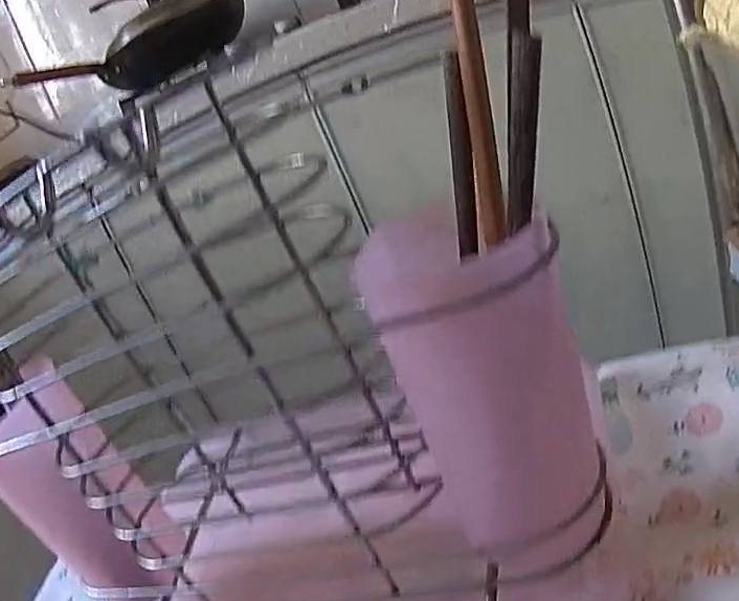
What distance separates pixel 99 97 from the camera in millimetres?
1475

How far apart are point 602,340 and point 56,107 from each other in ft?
4.618

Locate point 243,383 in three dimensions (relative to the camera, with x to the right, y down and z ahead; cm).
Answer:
(-22.2, 13.9, 111.3)

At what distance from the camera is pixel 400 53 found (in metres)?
0.870

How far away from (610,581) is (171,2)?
122.2 centimetres

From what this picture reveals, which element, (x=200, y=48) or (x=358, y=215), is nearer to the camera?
(x=358, y=215)

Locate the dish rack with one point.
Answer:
(237, 312)

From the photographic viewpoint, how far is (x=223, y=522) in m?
0.324

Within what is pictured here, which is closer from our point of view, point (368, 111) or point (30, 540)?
point (368, 111)

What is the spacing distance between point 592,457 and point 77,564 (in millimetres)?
240

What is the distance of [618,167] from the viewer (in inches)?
35.25

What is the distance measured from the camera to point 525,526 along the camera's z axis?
20.3 cm

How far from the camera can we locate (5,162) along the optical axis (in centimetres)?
153.7

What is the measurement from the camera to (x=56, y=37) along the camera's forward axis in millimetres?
1410

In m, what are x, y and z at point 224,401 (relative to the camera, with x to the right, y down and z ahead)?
(-0.261, 0.172, 1.128)

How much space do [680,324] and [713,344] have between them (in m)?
0.718

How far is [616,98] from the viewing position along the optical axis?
854mm
